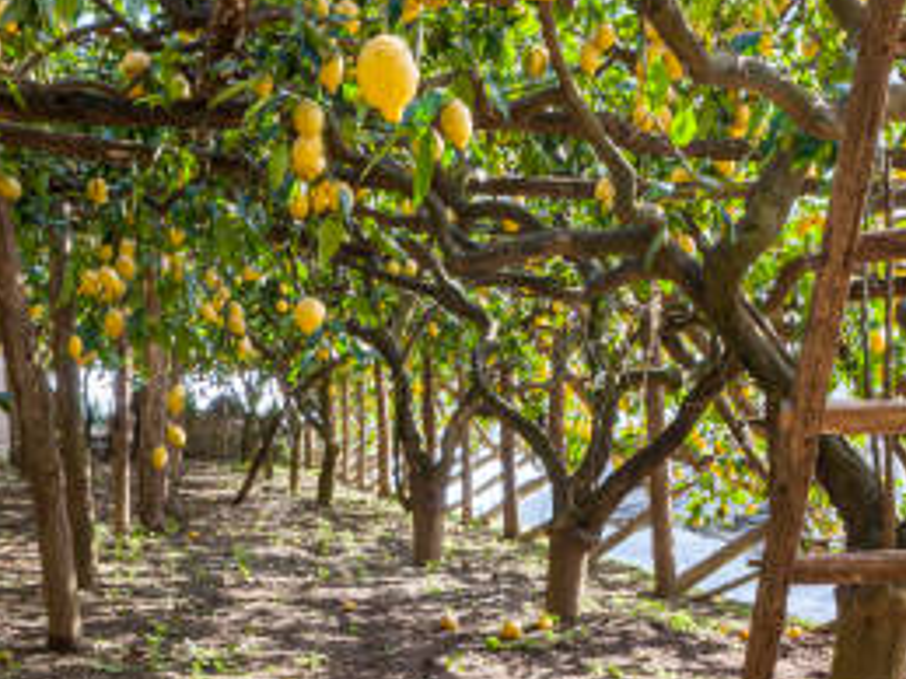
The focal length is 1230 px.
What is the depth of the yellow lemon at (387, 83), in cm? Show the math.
Opposite edges: (387, 33), (387, 121)
Physical size ≈ 11.5 cm
Size in the image = 121 − 33 = 88 px
Distance from the camera = focal length × physical size / size in the image = 1230 × 11.5 / 88 = 160.7 cm
